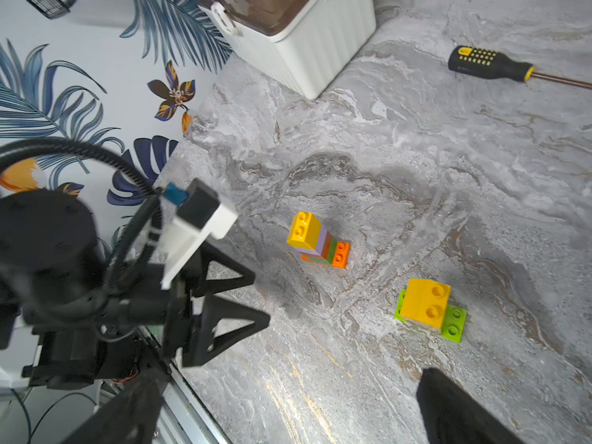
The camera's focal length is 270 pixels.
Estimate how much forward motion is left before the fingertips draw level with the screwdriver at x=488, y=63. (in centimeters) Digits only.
33
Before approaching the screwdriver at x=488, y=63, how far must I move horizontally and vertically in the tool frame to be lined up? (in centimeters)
right by 24 / up by 12
